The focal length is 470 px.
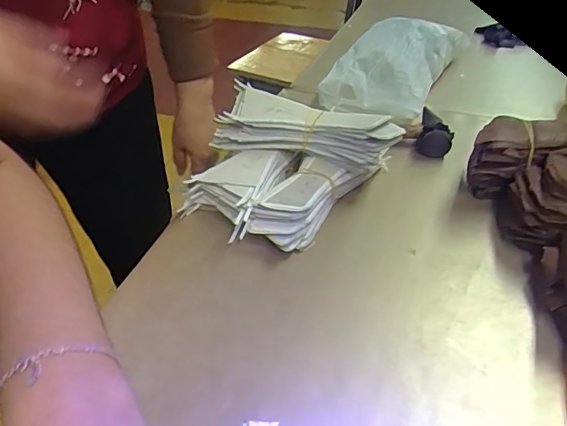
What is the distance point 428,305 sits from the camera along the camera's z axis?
0.380 metres

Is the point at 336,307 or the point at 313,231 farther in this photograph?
the point at 313,231

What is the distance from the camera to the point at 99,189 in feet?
3.295

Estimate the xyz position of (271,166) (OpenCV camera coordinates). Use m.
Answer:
(-0.013, -0.047, 0.480)

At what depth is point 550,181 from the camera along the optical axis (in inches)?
15.61

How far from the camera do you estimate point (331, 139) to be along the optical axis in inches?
18.74

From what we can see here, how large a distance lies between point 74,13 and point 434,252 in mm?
431

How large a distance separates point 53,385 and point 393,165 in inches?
16.89

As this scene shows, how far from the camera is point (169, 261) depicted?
0.418m

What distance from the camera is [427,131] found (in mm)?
540

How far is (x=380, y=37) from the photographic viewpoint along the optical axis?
26.18 inches

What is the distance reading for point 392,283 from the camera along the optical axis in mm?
400

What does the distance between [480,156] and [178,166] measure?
0.426m

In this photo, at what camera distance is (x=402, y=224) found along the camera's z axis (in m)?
0.449

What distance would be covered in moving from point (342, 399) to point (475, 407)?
0.289 feet

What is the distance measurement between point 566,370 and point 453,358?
0.076 m

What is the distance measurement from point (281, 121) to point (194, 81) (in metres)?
0.210

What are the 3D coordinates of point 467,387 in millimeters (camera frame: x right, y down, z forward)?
(128, 120, 326)

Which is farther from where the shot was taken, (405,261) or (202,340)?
(405,261)

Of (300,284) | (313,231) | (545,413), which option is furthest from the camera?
(313,231)

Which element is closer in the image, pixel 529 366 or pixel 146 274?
pixel 529 366

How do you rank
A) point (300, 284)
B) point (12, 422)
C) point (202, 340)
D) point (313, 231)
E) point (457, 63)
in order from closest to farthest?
point (12, 422) < point (202, 340) < point (300, 284) < point (313, 231) < point (457, 63)

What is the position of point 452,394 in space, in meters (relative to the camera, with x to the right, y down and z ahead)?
(0.115, 0.124, 0.322)
